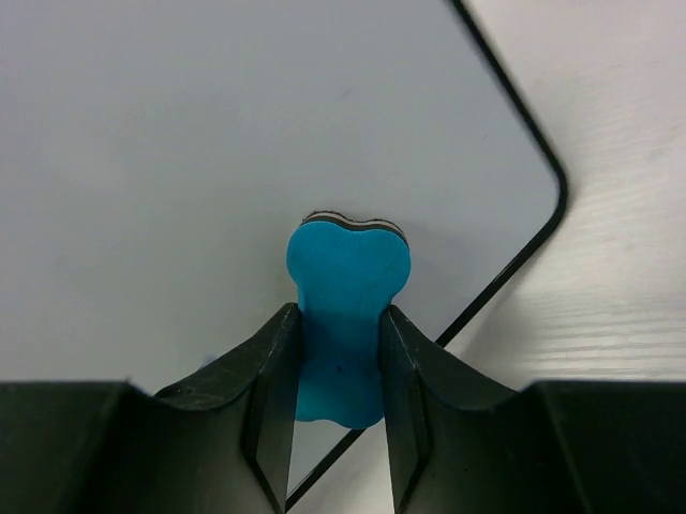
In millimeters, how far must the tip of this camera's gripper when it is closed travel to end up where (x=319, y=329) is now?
13

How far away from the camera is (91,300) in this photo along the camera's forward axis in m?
0.157

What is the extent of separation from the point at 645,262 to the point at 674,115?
0.062 metres

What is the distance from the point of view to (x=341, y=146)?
0.160 meters

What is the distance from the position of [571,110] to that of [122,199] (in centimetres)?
19.5

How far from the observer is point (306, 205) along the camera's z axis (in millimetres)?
163

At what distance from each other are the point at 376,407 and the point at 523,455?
0.382ft

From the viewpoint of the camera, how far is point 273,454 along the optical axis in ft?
0.290

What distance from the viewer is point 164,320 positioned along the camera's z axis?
16.4cm

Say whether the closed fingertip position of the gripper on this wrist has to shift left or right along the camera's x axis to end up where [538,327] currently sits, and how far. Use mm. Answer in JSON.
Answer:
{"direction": "right", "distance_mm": 84}

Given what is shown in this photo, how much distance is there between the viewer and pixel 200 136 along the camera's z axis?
0.150 meters

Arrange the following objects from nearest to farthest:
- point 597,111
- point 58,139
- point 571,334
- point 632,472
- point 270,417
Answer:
point 632,472, point 270,417, point 58,139, point 571,334, point 597,111

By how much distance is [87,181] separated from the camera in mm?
146

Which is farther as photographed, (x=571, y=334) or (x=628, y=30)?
(x=628, y=30)

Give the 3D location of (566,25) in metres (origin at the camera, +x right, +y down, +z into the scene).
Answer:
(0.112, -0.115, 0.208)

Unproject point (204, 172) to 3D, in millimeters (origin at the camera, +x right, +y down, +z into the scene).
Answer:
(-50, -30, 153)

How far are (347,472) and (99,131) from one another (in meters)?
0.183

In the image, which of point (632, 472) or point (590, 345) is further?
point (590, 345)

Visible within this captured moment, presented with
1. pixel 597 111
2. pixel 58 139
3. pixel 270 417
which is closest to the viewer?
pixel 270 417

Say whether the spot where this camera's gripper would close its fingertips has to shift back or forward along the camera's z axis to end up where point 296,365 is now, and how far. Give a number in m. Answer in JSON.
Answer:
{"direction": "back", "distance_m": 0.025}

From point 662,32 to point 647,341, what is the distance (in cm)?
13.2

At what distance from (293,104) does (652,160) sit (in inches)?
5.58

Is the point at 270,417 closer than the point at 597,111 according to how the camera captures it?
Yes

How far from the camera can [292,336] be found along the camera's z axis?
118 mm

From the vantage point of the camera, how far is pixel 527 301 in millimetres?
178

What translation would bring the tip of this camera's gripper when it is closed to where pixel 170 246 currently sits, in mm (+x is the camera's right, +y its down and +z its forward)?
(-61, -22, 8)

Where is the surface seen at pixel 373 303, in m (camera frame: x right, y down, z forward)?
(0.011, 0.016, 0.137)
